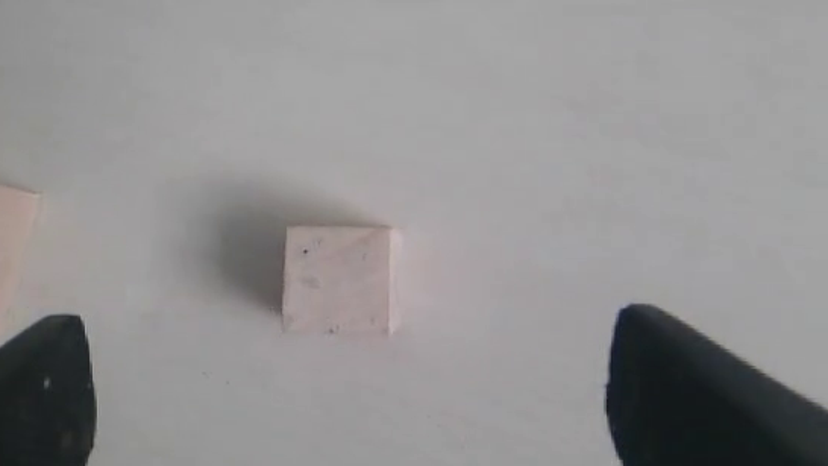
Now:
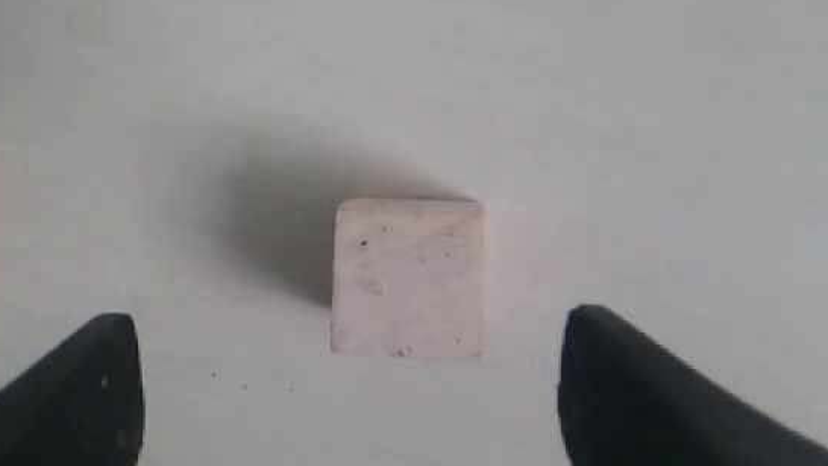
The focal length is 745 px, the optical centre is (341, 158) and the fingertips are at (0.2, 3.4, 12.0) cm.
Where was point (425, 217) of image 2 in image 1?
[350, 231]
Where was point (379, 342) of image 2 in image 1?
[316, 323]
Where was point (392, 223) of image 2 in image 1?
[325, 236]
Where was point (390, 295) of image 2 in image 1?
[324, 287]
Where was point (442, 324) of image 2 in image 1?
[360, 308]
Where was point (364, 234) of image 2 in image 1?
[306, 244]
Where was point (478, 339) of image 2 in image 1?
[386, 318]
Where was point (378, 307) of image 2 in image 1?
[315, 297]
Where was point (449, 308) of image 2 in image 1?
[365, 296]
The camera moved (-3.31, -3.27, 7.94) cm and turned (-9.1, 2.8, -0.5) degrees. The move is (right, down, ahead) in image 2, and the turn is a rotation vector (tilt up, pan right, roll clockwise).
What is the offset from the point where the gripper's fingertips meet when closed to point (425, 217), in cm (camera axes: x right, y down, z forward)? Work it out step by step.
Same point in image 1: (350, 231)
Lens distortion: small
Without the rotation = (350, 231) rotated by (9.1, -2.8, 0.5) degrees = (313, 112)
Shift in x = 313 - 425 = -112 px
Pixels from centre = 313 - 341 = -28 px
Depth = (focal length · move right - pixels from centre · move ahead) / shift = (745 · (-3.31) - (-28) · 7.94) / (-112) = (-2465.95 - (-222.32)) / (-112) = -2243.63 / (-112) = 20.0 cm
Right of the camera = (x - centre x) · depth / focal length = (425 - 341) · 20.0 / 745 = 2.3 cm
Down from the camera = (y - centre y) · depth / focal length = (217 - 158) · 20.0 / 745 = 1.6 cm
From the fingertips = (right, down, depth) - fingertips = (2.3, 1.6, 20.0) - (0.2, 3.4, 12.0) = (2.1, -1.8, 8.0) cm
Would closing now pinch that exact spot? no
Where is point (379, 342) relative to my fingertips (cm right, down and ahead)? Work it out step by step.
Same point in image 1: (316, 323)
Lens distortion: small
Without the rotation = (316, 323) rotated by (9.1, -2.8, 0.5) degrees = (279, 202)
Shift in y = 202 - 342 = -140 px
Pixels from centre = 202 - 158 = 44 px
Depth = (focal length · move down - pixels from centre · move ahead) / shift = (745 · (-3.27) - 44 · 7.94) / (-140) = (-2436.15 - 349.36) / (-140) = -2785.51 / (-140) = 19.9 cm
Right of the camera = (x - centre x) · depth / focal length = (379 - 341) · 19.9 / 745 = 1.0 cm
Down from the camera = (y - centre y) · depth / focal length = (342 - 158) · 19.9 / 745 = 4.9 cm
From the fingertips = (right, down, depth) - fingertips = (1.0, 4.9, 19.9) - (0.2, 3.4, 12.0) = (0.8, 1.5, 7.9) cm
Would closing now pinch that exact spot? no
